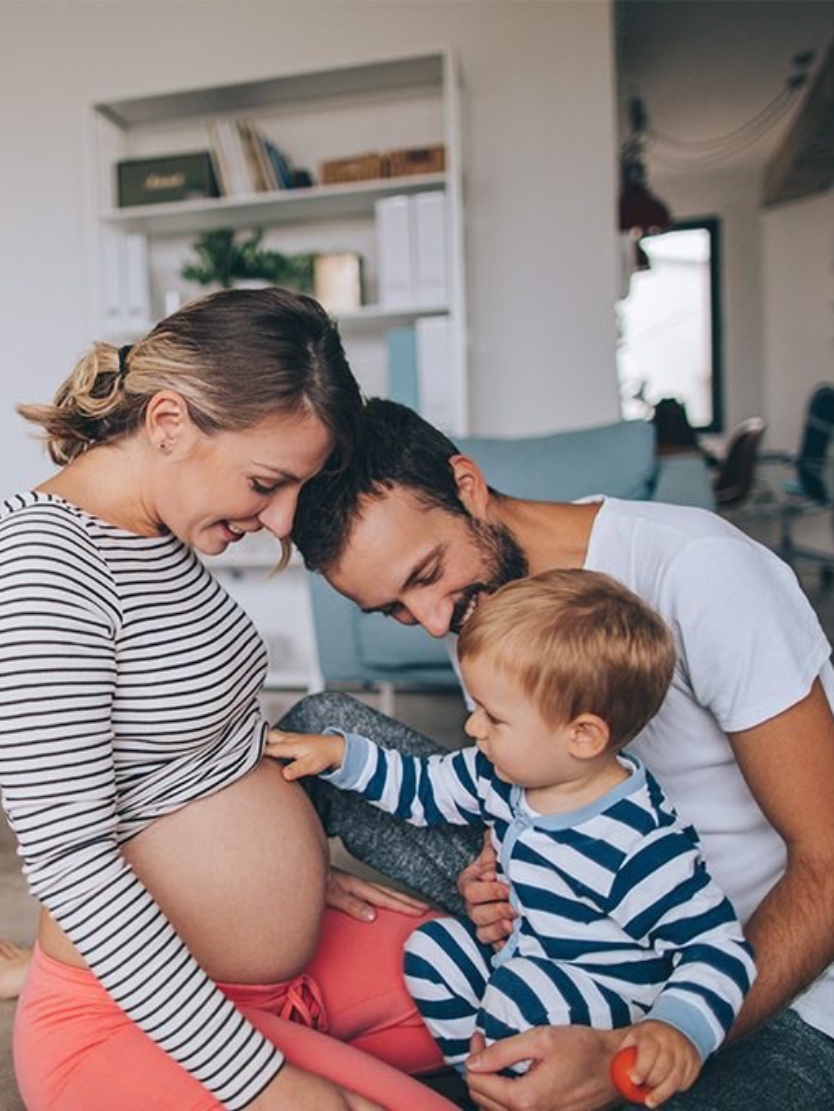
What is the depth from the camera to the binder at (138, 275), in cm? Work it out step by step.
Opposite edges: (138, 232), (138, 329)
True span parallel to the image plane: about 37.7 cm
Span in the image = 329 - 232 = 97 px
Focal length: about 880 px
Depth = focal length * true span / span in the image = 880 * 37.7 / 97 = 342.0 cm
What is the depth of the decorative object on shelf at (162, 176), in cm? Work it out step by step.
Opposite edges: (117, 184), (214, 173)
True span parallel to the image plane: about 37.6 cm
Span in the image = sqrt((214 - 117)^2 + (184 - 173)^2) = 98 px
Depth = focal length * true span / span in the image = 880 * 37.6 / 98 = 337.6 cm
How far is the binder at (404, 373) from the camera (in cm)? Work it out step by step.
Opposite edges: (402, 327), (405, 405)
True span parallel to the image plane: about 28.5 cm
Span in the image = sqrt((405 - 402)^2 + (405 - 327)^2) = 78 px
Depth = focal length * true span / span in the image = 880 * 28.5 / 78 = 321.5 cm
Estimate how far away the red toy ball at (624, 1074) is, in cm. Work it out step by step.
Opposite edges: (623, 1048), (642, 1103)
True span parallel to the image plane: about 4.8 cm
Span in the image = sqrt((642 - 623)^2 + (1103 - 1048)^2) = 58 px
Depth = focal length * true span / span in the image = 880 * 4.8 / 58 = 72.8 cm
